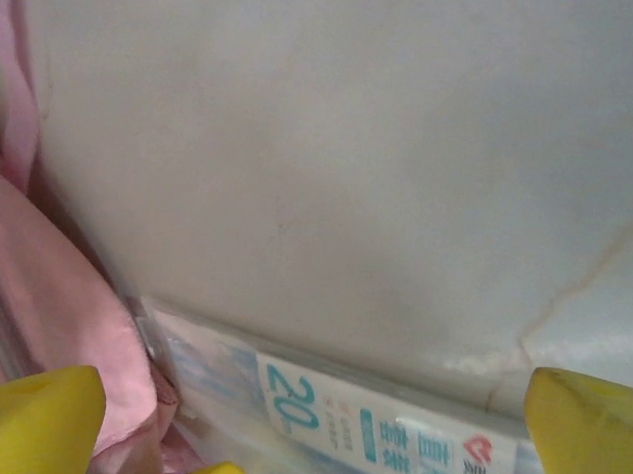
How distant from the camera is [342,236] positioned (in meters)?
0.151

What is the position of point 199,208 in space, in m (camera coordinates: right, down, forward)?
(-0.052, -0.013, 0.187)

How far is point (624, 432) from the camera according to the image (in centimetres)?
6.7

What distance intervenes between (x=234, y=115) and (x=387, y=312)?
3.58 inches

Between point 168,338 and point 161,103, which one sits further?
point 168,338

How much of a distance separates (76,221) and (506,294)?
0.799 ft

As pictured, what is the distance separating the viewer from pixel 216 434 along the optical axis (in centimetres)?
26.8

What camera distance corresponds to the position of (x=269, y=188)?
0.526 ft

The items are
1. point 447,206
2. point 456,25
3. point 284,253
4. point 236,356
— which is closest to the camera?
point 456,25

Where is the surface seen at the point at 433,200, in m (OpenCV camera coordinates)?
(0.035, -0.011, 0.127)

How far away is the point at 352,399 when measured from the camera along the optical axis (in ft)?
0.598

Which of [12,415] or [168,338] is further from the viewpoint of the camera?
[168,338]

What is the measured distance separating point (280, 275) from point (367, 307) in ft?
0.130

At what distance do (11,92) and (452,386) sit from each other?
270 mm

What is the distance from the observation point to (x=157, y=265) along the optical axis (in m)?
0.225

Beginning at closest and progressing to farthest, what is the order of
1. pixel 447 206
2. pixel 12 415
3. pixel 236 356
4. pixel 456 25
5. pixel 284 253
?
1. pixel 12 415
2. pixel 456 25
3. pixel 447 206
4. pixel 284 253
5. pixel 236 356

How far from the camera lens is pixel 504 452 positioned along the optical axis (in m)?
0.151

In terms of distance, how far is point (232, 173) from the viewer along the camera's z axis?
0.551ft

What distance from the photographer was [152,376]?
0.873 ft

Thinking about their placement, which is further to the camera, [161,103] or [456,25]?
[161,103]

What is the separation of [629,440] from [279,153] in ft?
0.397

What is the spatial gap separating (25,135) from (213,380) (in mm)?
180

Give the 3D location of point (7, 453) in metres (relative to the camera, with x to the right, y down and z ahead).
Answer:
(-0.049, 0.035, 0.066)
